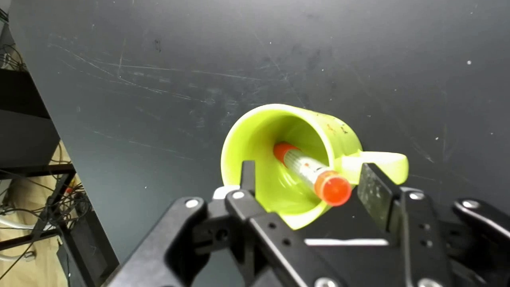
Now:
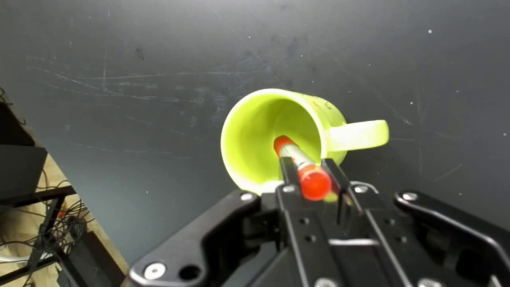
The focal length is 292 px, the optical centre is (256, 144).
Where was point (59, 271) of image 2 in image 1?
[60, 244]
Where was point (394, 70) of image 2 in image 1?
[422, 100]
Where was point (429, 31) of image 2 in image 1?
[468, 62]
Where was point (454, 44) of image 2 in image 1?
[495, 81]
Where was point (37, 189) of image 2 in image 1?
[51, 161]
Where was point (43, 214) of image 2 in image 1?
[51, 188]
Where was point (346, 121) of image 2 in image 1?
[362, 148]
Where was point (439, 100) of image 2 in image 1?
[469, 140]
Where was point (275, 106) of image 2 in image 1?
[286, 121]
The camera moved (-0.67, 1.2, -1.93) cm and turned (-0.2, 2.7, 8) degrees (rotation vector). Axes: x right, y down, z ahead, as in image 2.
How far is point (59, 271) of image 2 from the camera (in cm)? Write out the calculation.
In image 1: (60, 244)
Lens distortion: small
Corrected for the turn = (60, 244) rotated by (0.2, -2.7, -8) degrees = (56, 274)
Disparity in x = 56 - 59 = -3 px, too small to triangulate
Depth ≈ 181.9 cm
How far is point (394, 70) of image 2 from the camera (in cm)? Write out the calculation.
In image 1: (422, 100)
Lens distortion: small
Corrected for the turn = (422, 100) rotated by (0.2, -2.7, -8) degrees = (397, 79)
Disparity in y = 79 - 70 = 9 px, too small to triangulate
Depth ≈ 26.0 cm
